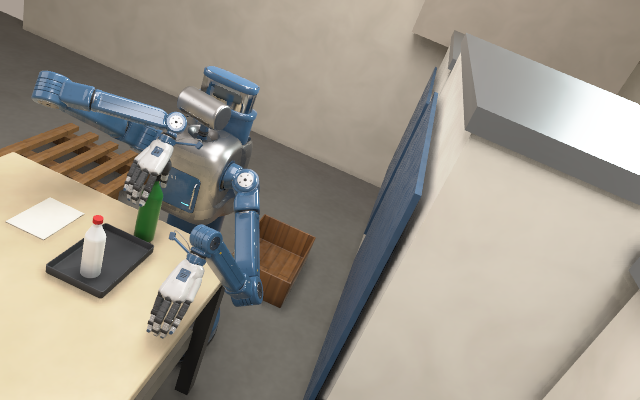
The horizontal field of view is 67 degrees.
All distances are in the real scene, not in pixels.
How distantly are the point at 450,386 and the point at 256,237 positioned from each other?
0.95 metres

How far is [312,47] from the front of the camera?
4802 mm

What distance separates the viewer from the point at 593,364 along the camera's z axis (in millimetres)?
1164

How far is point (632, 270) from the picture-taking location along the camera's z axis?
112.4 cm

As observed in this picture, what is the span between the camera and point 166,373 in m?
2.05

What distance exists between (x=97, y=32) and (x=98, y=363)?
487.4 centimetres

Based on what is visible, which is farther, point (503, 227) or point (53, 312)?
point (53, 312)

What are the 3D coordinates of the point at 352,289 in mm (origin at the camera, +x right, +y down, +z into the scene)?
(138, 379, 2054)

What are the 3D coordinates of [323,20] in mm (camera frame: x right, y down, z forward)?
(34, -1728, 4671)

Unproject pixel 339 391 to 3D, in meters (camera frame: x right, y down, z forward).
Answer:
(0.063, 0.614, 1.556)

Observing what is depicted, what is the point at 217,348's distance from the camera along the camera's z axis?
269.5cm

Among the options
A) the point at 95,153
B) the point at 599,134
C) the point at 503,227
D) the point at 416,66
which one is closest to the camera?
the point at 503,227

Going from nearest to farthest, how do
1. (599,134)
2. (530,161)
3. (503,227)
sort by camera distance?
(530,161) → (503,227) → (599,134)

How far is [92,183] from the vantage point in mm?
3397

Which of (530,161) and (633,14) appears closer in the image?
(530,161)

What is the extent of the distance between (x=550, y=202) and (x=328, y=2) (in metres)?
3.96

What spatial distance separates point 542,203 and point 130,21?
5.13m

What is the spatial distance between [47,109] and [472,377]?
419.7 centimetres

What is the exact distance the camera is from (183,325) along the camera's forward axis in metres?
1.65

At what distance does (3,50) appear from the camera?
490.5 cm

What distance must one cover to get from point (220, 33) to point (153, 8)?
77.0cm

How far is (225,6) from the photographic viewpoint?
4854mm

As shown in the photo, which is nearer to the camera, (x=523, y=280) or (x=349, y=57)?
(x=523, y=280)
